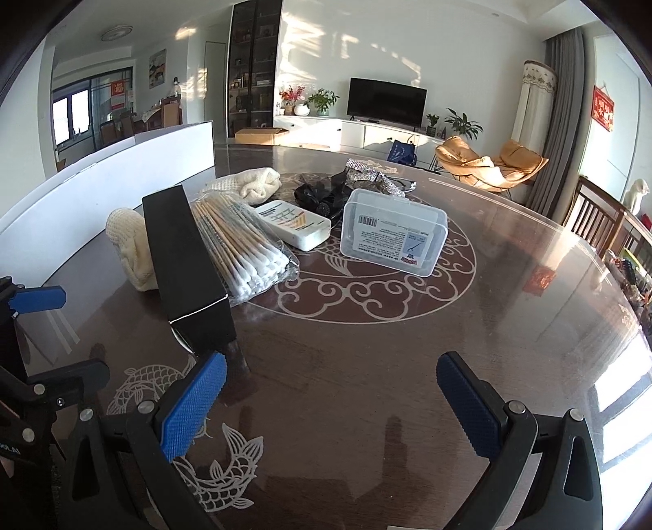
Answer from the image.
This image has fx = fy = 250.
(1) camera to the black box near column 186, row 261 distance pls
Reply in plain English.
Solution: Looks like 11.7 cm.
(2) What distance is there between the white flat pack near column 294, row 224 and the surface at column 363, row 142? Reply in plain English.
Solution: It comes to 276.2 cm.
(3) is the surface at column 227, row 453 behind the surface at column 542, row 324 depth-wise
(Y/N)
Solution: N
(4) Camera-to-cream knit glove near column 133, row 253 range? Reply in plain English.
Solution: It's about 15.6 cm away.
